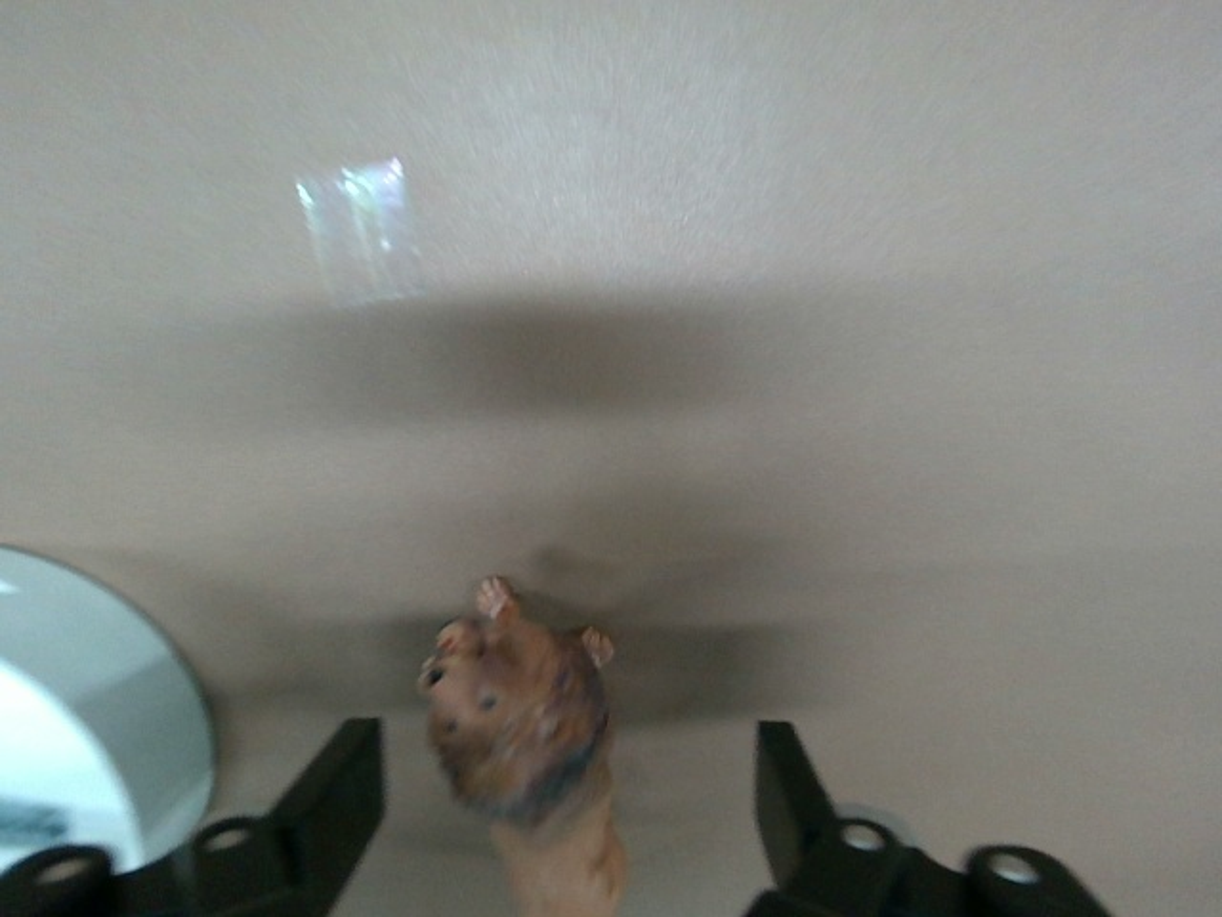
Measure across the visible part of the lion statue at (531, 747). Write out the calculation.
True span ≈ 3.4 cm
Endpoints: (434, 753), (611, 743)
Span in the image = √((611 − 434)² + (753 − 743)²) = 177 px
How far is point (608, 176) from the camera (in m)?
0.170
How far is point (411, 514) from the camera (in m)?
0.191
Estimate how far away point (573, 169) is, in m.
0.170
